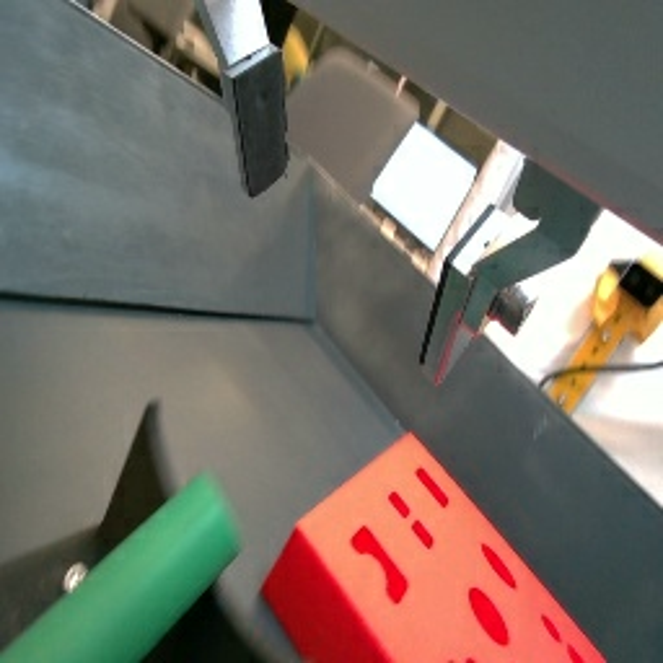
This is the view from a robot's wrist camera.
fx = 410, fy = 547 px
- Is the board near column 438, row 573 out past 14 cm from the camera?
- Yes
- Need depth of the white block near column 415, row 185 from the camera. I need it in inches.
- 104.4 in
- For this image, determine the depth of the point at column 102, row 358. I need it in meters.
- 0.319 m
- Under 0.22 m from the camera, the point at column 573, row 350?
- No
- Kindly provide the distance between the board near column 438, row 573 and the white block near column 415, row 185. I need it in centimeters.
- 255.6 cm
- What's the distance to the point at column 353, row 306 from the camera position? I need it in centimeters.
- 62.5 cm
